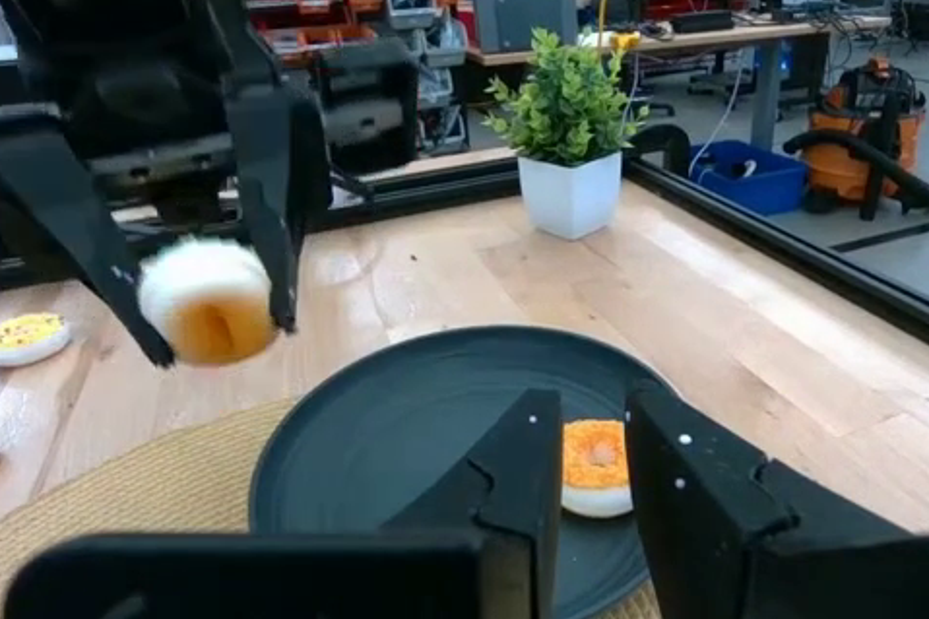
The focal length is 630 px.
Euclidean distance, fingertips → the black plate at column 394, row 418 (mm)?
238
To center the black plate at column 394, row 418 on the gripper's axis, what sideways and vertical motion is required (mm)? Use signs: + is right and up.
(-83, -119)
